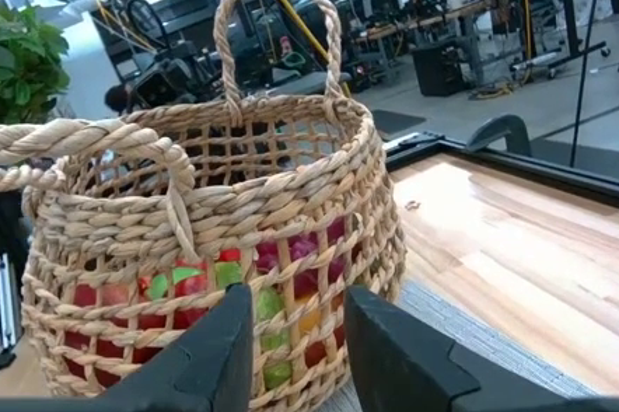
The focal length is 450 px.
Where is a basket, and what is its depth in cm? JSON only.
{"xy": [209, 250], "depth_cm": 20.7}
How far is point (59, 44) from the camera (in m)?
0.58
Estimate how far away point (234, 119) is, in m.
0.45
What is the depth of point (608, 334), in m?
0.30
